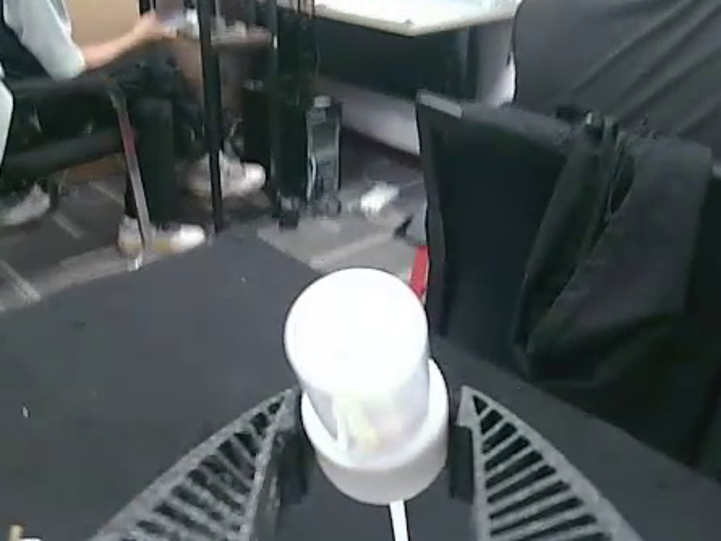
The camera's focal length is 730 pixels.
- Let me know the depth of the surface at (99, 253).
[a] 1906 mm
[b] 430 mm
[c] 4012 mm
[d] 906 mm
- [a]
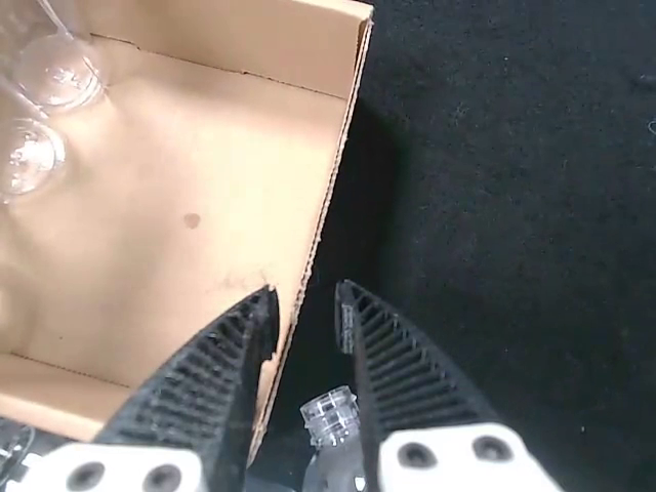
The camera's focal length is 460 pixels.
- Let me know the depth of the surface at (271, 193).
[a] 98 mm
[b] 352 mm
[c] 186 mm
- [c]
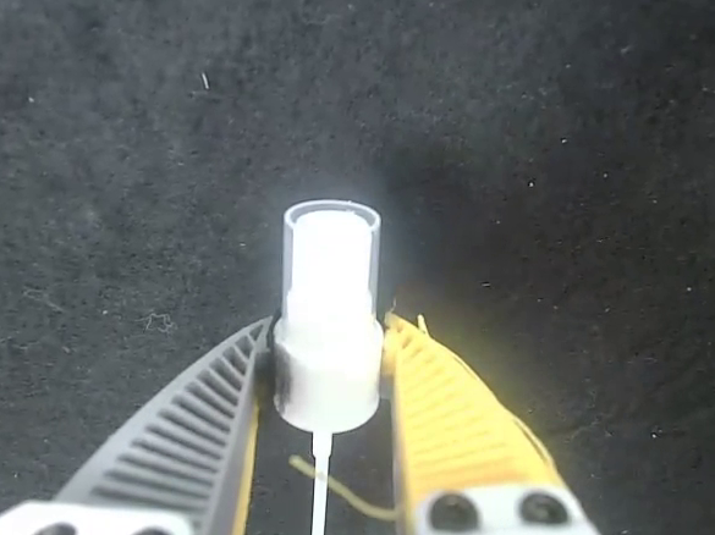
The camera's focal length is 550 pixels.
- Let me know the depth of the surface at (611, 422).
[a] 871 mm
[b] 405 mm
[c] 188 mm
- [c]
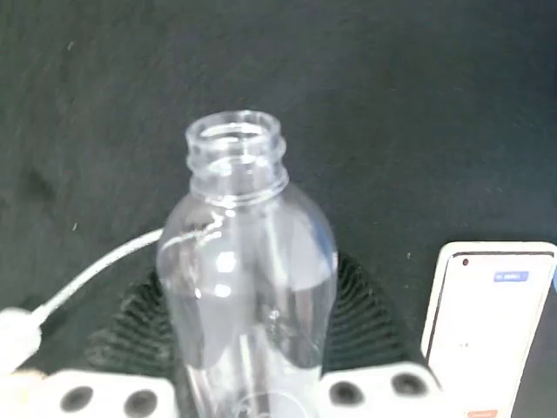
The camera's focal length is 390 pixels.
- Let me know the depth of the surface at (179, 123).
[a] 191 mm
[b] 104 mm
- [a]
